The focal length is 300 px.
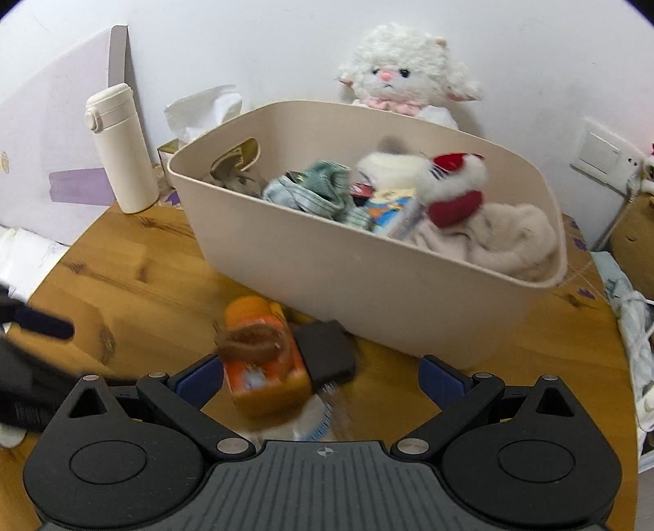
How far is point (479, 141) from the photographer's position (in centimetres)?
25.5

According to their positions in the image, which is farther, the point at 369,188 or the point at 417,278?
the point at 369,188

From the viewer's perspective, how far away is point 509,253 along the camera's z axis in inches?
6.27

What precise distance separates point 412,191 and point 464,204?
0.193 ft

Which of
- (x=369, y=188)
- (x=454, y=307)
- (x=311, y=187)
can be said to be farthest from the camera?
(x=369, y=188)

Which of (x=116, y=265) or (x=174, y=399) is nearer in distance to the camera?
(x=174, y=399)

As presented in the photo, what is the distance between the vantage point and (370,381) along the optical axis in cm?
22.1

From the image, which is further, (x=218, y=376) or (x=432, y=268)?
(x=432, y=268)

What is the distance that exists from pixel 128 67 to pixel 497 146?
659 millimetres

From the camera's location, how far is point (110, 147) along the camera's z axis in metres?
0.281

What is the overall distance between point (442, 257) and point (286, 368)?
0.374 feet

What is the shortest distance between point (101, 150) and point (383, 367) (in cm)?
41.0

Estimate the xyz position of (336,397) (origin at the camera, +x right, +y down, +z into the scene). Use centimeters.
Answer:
(0.8, 7.5, 19.4)

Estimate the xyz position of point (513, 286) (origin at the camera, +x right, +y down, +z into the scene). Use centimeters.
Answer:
(9.3, 0.1, 13.0)

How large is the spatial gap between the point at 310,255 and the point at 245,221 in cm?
4.8

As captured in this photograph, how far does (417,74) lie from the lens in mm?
258

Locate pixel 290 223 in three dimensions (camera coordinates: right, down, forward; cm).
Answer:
(-1.9, -3.4, 16.6)

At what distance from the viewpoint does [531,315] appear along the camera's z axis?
261mm

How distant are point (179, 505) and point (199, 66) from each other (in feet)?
1.898

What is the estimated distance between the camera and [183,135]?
343 millimetres

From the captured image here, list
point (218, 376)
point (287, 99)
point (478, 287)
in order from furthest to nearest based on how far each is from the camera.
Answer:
1. point (287, 99)
2. point (478, 287)
3. point (218, 376)

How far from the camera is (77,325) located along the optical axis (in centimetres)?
24.0

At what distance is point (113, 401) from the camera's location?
0.063 m
